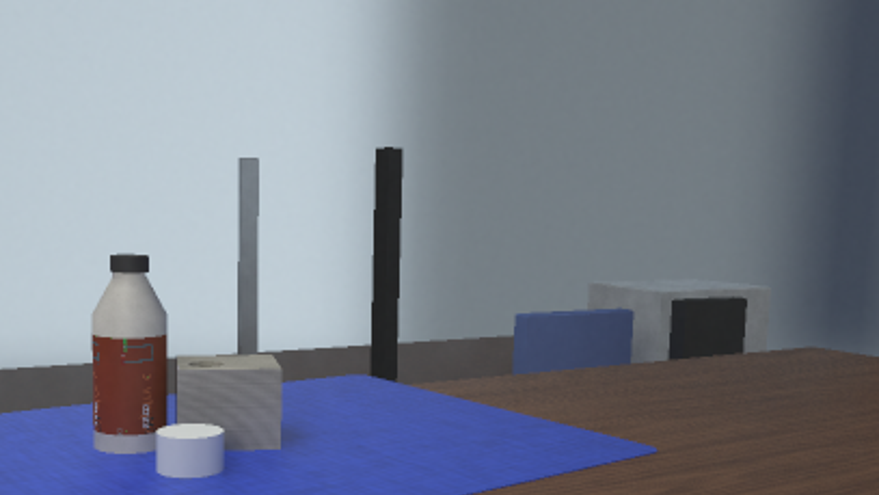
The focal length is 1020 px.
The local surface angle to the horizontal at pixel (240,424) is 90°.
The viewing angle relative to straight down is 87°.
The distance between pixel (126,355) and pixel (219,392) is 78 mm.
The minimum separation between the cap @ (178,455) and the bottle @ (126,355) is 41 mm.
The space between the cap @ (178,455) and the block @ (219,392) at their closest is 28 mm.
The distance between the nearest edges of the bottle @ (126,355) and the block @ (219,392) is 7 mm.
